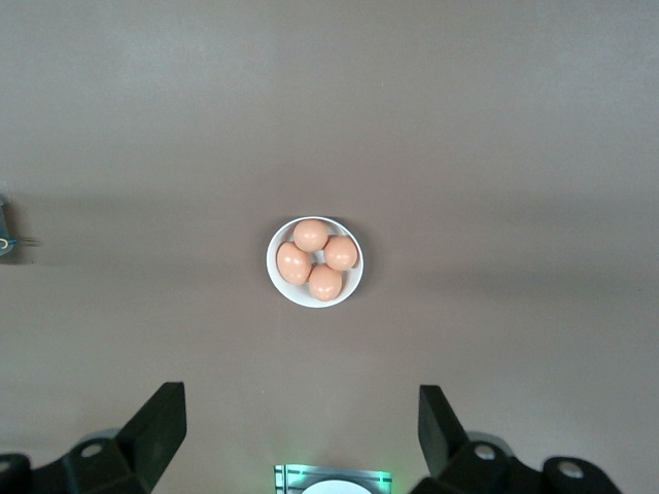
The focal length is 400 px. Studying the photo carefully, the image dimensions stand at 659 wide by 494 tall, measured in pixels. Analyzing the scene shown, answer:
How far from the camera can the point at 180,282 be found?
22.29 inches

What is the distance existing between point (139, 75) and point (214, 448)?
22.73 inches

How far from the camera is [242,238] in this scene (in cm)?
53.6

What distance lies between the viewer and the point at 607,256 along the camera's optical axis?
50.1 cm

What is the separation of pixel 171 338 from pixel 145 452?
0.52 m

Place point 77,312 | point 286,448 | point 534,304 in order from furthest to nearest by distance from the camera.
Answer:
point 286,448, point 77,312, point 534,304

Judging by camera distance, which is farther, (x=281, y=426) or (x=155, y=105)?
(x=281, y=426)

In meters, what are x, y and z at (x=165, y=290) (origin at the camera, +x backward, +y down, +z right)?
(-0.573, 0.061, -0.240)

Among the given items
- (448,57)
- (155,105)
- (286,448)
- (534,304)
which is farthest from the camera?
(286,448)

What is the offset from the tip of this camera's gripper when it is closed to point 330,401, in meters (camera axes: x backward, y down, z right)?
(-0.449, 0.177, 0.008)

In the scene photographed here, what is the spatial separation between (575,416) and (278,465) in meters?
0.47

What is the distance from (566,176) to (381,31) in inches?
10.87

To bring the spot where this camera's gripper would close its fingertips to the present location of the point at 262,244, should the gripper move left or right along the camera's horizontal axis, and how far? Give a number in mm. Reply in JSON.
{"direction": "left", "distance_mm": 83}

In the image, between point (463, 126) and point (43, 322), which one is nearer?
point (463, 126)

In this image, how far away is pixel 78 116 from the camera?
0.50 m

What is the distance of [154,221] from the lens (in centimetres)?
53.9

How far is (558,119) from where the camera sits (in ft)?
1.49

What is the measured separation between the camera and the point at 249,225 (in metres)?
0.53

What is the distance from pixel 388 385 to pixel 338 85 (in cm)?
42.2

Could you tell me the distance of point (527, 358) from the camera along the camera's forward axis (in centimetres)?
55.8

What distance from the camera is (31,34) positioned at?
47.2cm

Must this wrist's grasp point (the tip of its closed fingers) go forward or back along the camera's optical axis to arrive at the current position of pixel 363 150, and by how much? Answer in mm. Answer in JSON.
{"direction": "forward", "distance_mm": 320}

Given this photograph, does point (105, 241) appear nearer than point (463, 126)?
No

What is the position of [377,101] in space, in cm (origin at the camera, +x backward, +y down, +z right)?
(-46.3, -17.2, 5.3)

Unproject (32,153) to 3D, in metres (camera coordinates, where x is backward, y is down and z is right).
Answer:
(-0.521, -0.125, -0.396)

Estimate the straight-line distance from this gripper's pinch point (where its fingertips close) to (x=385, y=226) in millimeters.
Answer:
369

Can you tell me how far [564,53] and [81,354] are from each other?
776 millimetres
